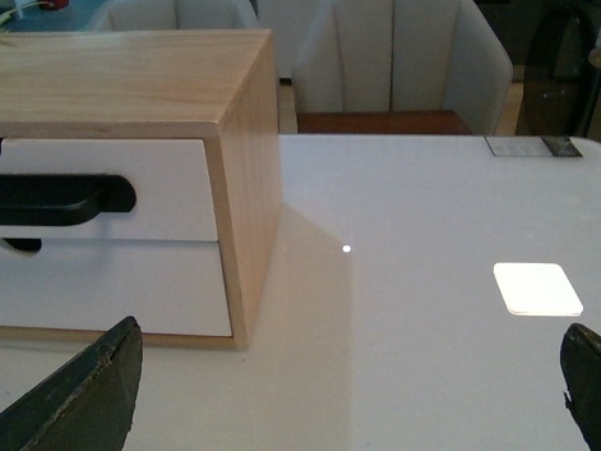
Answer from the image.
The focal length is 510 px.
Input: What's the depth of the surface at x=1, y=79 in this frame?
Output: Somewhere near 42.7 cm.
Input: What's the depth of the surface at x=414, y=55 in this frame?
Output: Somewhere near 117.0 cm.
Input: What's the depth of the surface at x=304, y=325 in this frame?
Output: Somewhere near 48.0 cm.
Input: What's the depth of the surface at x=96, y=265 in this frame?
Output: Somewhere near 39.4 cm.
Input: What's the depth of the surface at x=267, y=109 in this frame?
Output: Somewhere near 51.4 cm.
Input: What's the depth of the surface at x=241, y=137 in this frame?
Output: Somewhere near 39.2 cm.
